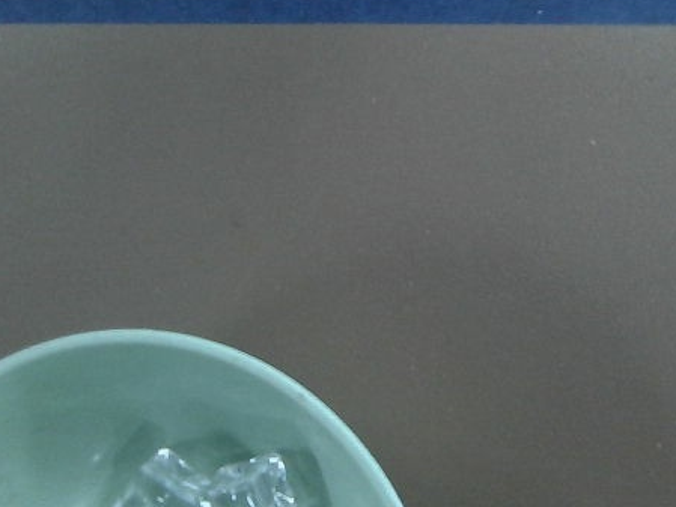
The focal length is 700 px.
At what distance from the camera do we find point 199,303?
20.6 centimetres

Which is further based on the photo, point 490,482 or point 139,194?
point 139,194

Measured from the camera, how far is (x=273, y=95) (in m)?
0.211

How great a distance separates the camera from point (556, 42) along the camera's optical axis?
0.197 metres

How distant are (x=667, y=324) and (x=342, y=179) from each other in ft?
0.321

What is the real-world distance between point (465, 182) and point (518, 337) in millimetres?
46

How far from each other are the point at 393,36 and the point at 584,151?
2.55 inches

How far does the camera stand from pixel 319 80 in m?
0.209

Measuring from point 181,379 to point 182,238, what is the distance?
4.7 cm

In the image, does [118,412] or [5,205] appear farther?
[5,205]

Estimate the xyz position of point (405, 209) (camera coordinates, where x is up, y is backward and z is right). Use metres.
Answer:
(0.012, -0.198, 0.019)

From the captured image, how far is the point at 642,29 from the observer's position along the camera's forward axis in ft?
0.633

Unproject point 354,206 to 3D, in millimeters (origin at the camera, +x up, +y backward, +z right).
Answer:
(13, -201, 5)

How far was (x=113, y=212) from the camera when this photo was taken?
0.705ft

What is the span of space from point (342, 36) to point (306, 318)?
8.5 cm

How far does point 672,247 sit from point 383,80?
94 mm

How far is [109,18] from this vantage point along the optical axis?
0.225m

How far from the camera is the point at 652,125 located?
189 millimetres

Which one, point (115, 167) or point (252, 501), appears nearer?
point (252, 501)

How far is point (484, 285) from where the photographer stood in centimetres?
19.1

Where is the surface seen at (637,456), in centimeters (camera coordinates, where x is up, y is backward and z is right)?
(-5.3, -17.8, 7.8)
